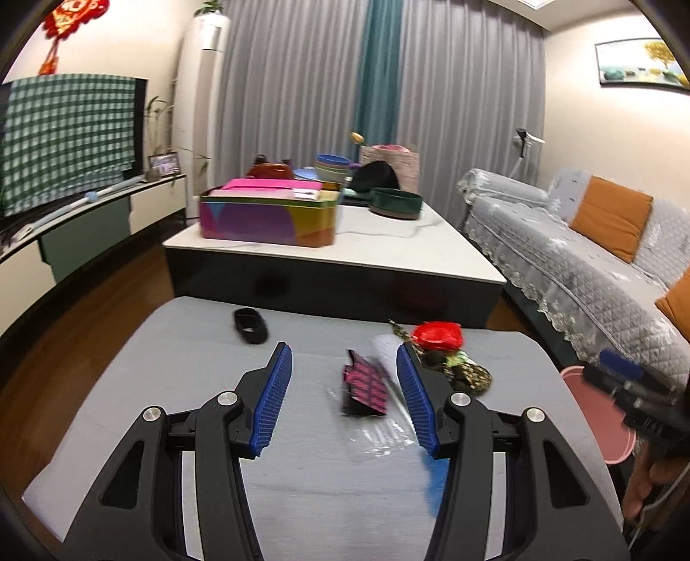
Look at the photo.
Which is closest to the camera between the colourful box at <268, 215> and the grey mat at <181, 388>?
grey mat
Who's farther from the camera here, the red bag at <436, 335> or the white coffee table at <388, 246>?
white coffee table
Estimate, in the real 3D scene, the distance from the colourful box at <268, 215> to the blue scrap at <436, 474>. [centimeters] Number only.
41.3
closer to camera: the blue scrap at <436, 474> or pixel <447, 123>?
blue scrap at <436, 474>
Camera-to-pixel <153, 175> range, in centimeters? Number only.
121.9
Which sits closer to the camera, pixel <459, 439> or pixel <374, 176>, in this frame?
pixel <459, 439>
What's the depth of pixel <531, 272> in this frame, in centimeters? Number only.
93.5
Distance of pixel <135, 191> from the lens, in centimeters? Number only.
104.5
